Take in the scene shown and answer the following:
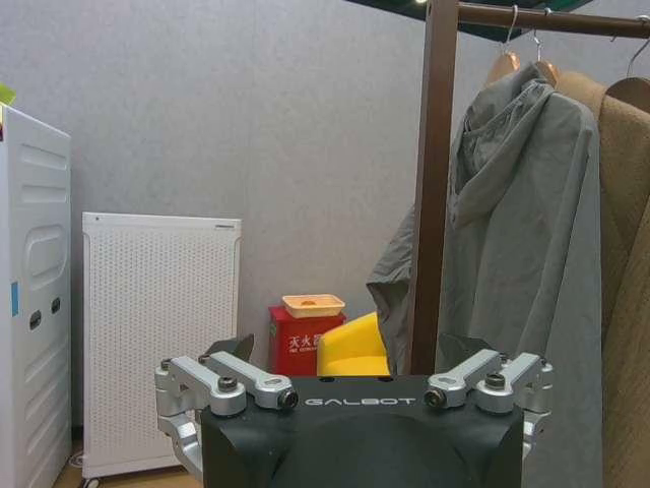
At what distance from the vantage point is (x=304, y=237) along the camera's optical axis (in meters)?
2.078

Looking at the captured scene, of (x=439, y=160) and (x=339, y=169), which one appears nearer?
(x=439, y=160)

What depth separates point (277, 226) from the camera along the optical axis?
2.027 metres

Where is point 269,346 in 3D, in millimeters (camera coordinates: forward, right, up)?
(1957, -286, -464)

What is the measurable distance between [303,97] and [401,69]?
22.97 inches

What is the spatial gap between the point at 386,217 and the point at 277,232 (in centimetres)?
61.5

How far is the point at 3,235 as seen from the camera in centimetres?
109.3

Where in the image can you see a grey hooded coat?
(527,265)

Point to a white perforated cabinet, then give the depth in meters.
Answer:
[158,334], 1.520 meters

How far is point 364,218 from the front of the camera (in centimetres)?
218.0

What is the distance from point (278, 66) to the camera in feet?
6.341

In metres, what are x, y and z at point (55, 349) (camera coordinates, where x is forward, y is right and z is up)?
(1.472, -1.012, -0.364)

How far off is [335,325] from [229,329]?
539 millimetres

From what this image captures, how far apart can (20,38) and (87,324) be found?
3.879 feet

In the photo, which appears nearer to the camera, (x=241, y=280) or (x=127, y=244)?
(x=127, y=244)

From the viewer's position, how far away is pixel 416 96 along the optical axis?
2188 millimetres

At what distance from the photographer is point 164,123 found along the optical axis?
179.4 centimetres

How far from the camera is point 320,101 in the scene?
6.640ft

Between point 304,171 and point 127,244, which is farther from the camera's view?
point 304,171
